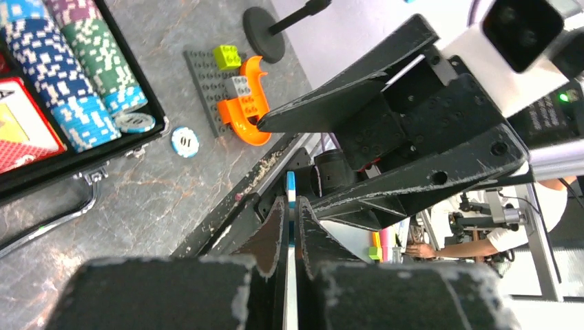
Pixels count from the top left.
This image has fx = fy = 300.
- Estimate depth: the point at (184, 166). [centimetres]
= 38.0
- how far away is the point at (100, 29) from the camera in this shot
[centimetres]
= 27.7
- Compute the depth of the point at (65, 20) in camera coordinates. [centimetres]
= 26.4
